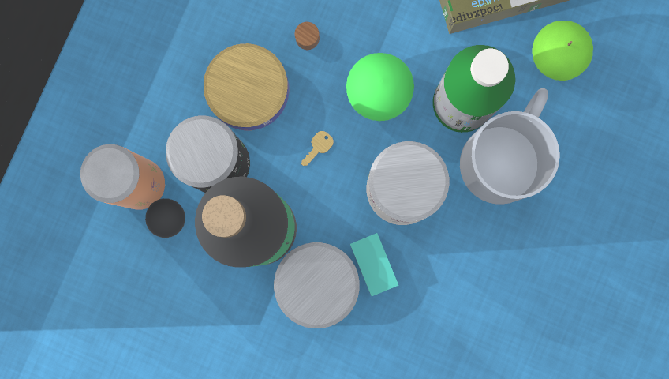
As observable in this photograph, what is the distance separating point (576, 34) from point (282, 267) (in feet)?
1.211

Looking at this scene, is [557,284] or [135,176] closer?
[135,176]

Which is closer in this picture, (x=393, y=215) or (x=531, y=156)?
(x=393, y=215)

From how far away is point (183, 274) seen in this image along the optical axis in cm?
99.2

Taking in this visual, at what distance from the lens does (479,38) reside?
3.298ft

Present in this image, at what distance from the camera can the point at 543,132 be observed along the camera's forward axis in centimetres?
92.3

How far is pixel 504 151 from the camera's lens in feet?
3.257

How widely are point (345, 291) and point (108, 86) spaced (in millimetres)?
326

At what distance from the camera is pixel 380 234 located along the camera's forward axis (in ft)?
3.256

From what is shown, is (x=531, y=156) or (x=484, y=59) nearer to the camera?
(x=484, y=59)

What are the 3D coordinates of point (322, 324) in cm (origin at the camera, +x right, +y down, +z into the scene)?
(-1.2, 13.3, 95.3)

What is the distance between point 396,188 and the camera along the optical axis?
88.5 cm

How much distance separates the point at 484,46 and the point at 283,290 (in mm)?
306

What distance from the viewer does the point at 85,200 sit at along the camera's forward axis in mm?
998

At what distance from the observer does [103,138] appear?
1002 millimetres

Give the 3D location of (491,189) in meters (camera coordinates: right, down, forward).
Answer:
(0.146, 0.000, 0.901)

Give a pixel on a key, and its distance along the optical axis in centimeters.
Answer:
(319,146), 99.6 centimeters

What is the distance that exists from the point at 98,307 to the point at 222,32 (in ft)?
1.019
